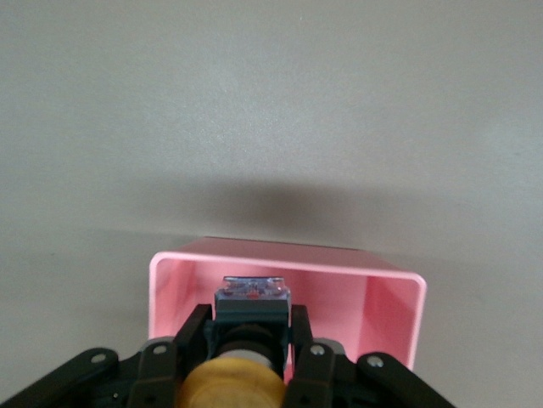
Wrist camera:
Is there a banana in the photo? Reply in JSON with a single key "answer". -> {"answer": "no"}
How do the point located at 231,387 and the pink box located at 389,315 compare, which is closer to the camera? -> the point located at 231,387
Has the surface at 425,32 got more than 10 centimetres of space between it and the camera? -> yes
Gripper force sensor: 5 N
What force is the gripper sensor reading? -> 5 N
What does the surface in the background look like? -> A plain, smooth grey surface
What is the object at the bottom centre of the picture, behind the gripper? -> It is a pink open box or bin.
